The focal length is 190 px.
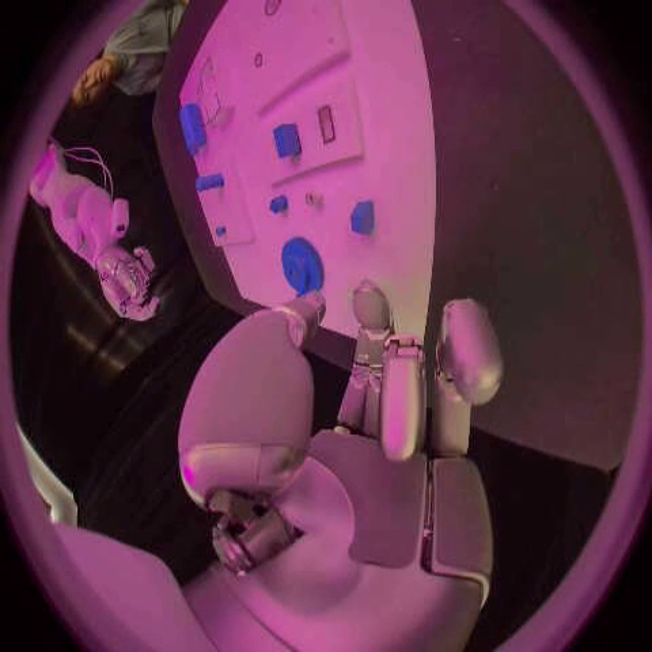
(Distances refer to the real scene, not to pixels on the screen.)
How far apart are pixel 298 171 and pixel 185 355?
1.08 m

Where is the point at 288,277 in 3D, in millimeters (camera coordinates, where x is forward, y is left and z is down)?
(214, 48, -46)

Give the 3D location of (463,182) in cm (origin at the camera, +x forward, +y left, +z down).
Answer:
(8.7, -8.8, -7.5)

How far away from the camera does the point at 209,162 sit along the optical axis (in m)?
0.21

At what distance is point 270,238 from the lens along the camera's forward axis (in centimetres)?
22.6

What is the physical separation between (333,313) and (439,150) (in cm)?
17.6

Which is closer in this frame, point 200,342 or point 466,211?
point 466,211

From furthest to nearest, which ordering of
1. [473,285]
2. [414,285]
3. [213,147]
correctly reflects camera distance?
[213,147]
[414,285]
[473,285]

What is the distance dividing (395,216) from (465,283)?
69 mm

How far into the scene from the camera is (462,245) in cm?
10.8

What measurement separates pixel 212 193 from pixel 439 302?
1.119 feet

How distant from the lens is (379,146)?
0.345ft

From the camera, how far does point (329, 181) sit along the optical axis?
5.60 inches

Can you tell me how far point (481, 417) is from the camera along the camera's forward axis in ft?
0.58

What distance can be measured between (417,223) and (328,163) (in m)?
0.08

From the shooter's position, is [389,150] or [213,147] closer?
[389,150]

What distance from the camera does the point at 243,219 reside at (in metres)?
0.23

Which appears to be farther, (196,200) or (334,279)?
(196,200)

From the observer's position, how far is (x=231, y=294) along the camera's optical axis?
0.41 meters

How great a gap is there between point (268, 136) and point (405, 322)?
205 millimetres

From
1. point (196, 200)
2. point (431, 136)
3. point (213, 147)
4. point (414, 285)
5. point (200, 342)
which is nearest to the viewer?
point (431, 136)

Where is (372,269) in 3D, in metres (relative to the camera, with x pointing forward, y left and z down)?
(0.165, -0.040, -0.042)

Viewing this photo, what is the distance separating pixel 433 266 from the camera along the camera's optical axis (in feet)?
0.42
